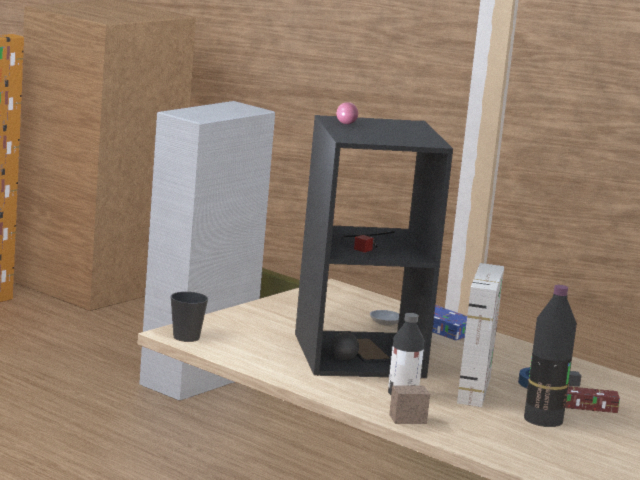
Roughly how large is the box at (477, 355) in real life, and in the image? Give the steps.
Physical size ≈ 33.0 cm
Endpoints: (471, 405), (489, 264)
Apparent size = sqrt((489 - 471)^2 + (405 - 264)^2) = 142 px
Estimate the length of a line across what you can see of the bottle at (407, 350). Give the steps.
Physical size ≈ 16.4 cm
Endpoints: (404, 384), (411, 313)
Apparent size = sqrt((411 - 404)^2 + (384 - 313)^2) = 71 px
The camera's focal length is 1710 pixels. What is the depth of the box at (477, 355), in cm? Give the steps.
Depth = focal length * physical size / apparent size = 1710 * 33.0 / 142 = 397.4 cm
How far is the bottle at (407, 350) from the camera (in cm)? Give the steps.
Depth = focal length * physical size / apparent size = 1710 * 16.4 / 71 = 395.0 cm
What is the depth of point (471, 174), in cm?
531.5
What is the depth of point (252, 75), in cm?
699.4
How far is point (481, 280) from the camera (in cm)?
383.7
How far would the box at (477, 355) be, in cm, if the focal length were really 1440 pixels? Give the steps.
Depth = focal length * physical size / apparent size = 1440 * 33.0 / 142 = 334.6 cm
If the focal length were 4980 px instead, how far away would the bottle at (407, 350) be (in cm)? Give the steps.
Depth = focal length * physical size / apparent size = 4980 * 16.4 / 71 = 1150.3 cm
